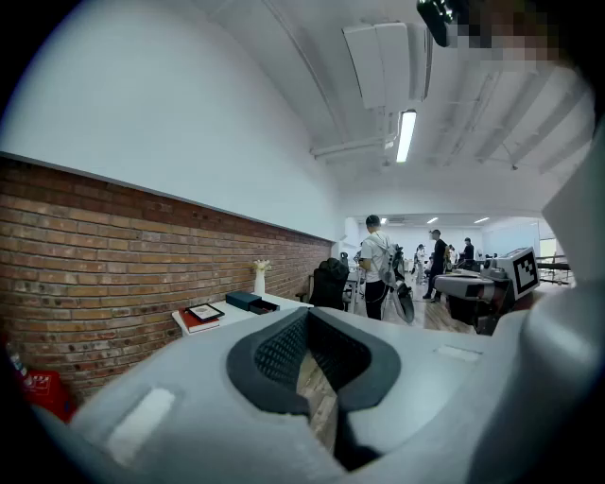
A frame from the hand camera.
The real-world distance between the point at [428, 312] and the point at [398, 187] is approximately 2.88 meters.
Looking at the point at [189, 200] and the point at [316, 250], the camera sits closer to the point at [189, 200].
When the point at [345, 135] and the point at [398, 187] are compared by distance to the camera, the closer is the point at [345, 135].
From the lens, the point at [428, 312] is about 2.13 meters away.
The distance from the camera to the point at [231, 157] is 0.88 meters.
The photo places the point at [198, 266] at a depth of 0.82 meters.
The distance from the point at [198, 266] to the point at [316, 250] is 2.15 meters.
